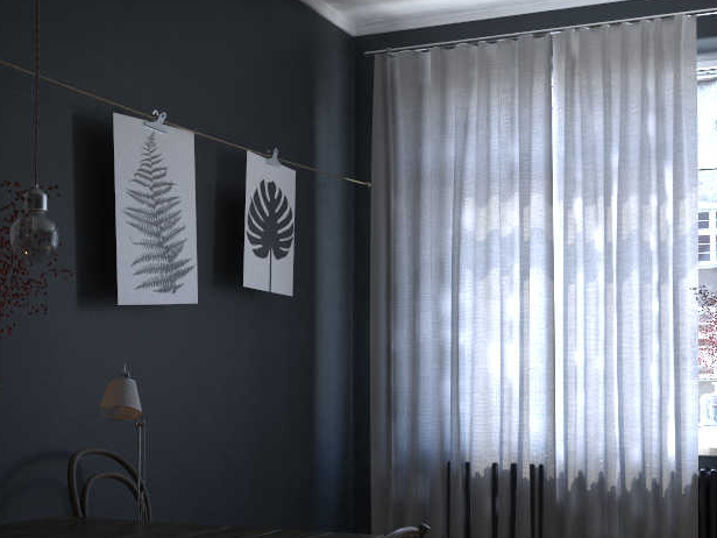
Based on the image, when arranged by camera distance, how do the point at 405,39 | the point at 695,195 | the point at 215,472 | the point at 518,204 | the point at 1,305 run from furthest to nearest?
the point at 405,39, the point at 518,204, the point at 695,195, the point at 215,472, the point at 1,305

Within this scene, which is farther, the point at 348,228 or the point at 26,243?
the point at 348,228

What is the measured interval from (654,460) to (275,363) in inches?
69.4

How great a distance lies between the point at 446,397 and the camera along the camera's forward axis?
4990mm

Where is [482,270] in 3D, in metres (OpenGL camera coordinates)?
(0.59, -0.01, -4.92)

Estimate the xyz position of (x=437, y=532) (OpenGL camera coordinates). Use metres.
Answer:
(0.38, -1.27, -4.90)

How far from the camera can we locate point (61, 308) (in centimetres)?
352

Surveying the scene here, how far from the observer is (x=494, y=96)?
504 centimetres

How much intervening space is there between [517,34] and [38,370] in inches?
109

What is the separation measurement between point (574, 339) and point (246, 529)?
2233 mm

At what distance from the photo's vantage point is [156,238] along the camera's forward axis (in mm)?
3836

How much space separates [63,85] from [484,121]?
86.4 inches

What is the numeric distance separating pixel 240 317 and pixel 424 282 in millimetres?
1046

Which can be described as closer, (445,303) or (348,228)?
(445,303)

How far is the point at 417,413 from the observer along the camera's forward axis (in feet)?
16.5

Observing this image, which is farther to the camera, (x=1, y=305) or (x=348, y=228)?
(x=348, y=228)

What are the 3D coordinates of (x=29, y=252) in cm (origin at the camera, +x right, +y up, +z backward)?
(-77, 4, -250)

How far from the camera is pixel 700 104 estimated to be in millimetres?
4933

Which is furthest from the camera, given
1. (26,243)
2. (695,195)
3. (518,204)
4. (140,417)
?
(518,204)

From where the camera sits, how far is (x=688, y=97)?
458cm

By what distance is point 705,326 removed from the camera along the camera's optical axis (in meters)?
4.50

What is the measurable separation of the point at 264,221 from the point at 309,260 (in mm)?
599

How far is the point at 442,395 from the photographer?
16.4 feet
